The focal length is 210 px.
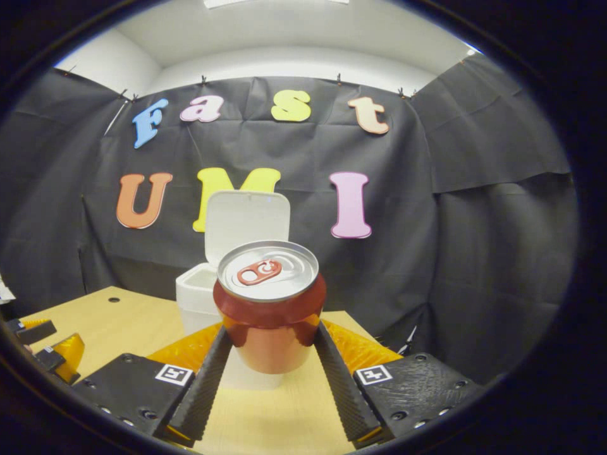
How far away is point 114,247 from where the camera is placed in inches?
25.22

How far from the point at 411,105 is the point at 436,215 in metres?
0.73

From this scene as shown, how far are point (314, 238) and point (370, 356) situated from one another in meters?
0.73

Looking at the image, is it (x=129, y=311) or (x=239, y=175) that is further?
(x=239, y=175)

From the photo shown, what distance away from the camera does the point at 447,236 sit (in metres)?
0.74

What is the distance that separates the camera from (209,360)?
73 mm

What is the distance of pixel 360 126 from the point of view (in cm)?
84.8

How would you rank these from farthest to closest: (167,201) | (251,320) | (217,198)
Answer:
(167,201)
(217,198)
(251,320)

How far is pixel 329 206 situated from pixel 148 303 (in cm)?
87.6

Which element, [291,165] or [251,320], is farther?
[291,165]

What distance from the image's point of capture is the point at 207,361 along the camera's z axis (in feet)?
0.23

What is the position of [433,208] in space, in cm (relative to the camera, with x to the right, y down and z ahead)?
(62.4, -10.4, 81.4)

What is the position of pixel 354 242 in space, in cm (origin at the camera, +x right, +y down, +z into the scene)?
(21.3, 6.8, 82.2)

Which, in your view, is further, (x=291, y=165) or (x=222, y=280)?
(x=291, y=165)

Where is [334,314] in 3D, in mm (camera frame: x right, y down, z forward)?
(143, 411, 774)

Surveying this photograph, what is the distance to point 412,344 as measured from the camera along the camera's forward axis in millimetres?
800

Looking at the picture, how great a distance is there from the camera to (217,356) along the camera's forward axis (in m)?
0.08

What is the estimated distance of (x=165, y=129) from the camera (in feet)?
2.43

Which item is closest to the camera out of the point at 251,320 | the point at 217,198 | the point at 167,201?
the point at 251,320

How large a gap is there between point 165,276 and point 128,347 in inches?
18.18

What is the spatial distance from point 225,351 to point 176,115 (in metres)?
1.17

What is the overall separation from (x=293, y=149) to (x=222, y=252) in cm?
62.7

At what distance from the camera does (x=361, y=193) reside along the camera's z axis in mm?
821
